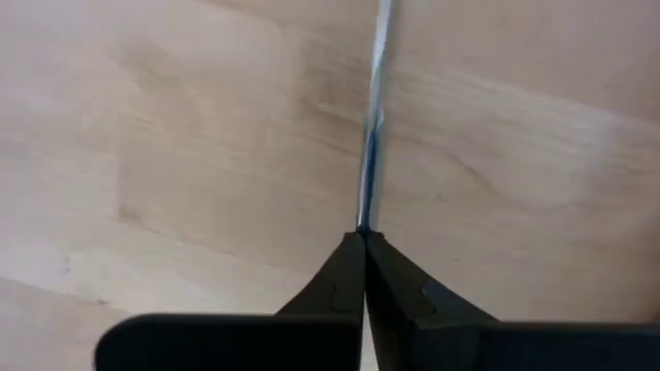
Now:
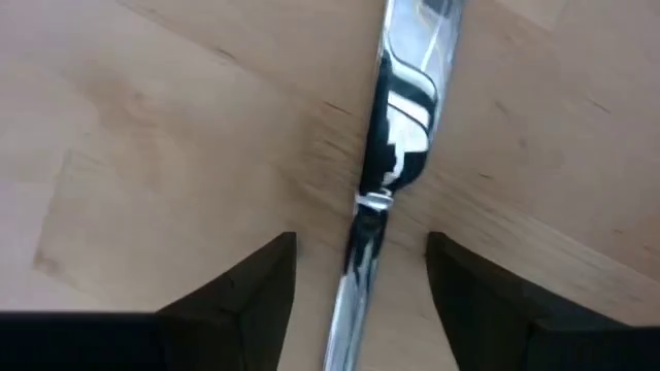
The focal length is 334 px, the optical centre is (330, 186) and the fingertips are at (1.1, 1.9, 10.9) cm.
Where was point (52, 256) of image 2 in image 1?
[132, 208]
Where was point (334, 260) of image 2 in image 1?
[354, 162]
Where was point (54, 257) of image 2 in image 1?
[133, 209]
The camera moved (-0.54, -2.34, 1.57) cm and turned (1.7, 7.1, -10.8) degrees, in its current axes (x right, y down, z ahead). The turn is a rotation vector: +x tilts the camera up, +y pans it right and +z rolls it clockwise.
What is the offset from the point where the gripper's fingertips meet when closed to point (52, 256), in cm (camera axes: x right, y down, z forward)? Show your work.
Match in image 1: (132, 208)
Lens distortion: small
Without the rotation = (132, 208) rotated by (-1.7, -7.1, 10.8) degrees = (70, 175)
Disparity in y = 175 - 256 = -81 px
Pixels from centre = 175 - 186 = -11 px
Depth = (focal length * move down - pixels from centre * move ahead) / disparity = (334 * (-2.34) - (-11) * 1.57) / (-81) = (-781.56 - (-17.27)) / (-81) = -764.29 / (-81) = 9.4 cm
Right of the camera = (x - centre x) * depth / focal length = (52 - 330) * 9.4 / 334 = -7.8 cm
Down from the camera = (y - centre y) * depth / focal length = (256 - 186) * 9.4 / 334 = 2.0 cm
From the fingertips = (right, down, depth) - fingertips = (-7.8, 2.0, 9.4) - (1.1, 1.9, 10.9) = (-8.9, 0.1, -1.5) cm
Would closing now pinch that exact spot? no
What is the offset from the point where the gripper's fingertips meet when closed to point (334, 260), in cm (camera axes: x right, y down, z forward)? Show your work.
Match in image 1: (354, 162)
Lens distortion: small
Without the rotation = (354, 162) rotated by (-1.7, -7.1, 10.8) degrees = (316, 173)
Disparity in y = 173 - 260 = -87 px
Pixels from centre = 173 - 186 = -13 px
Depth = (focal length * move down - pixels from centre * move ahead) / disparity = (334 * (-2.34) - (-13) * 1.57) / (-87) = (-781.56 - (-20.41)) / (-87) = -761.15 / (-87) = 8.7 cm
Right of the camera = (x - centre x) * depth / focal length = (334 - 330) * 8.7 / 334 = 0.1 cm
Down from the camera = (y - centre y) * depth / focal length = (260 - 186) * 8.7 / 334 = 1.9 cm
From the fingertips = (right, down, depth) - fingertips = (0.1, 1.9, 8.7) - (1.1, 1.9, 10.9) = (-1.0, 0.0, -2.2) cm
Would closing now pinch that exact spot? yes
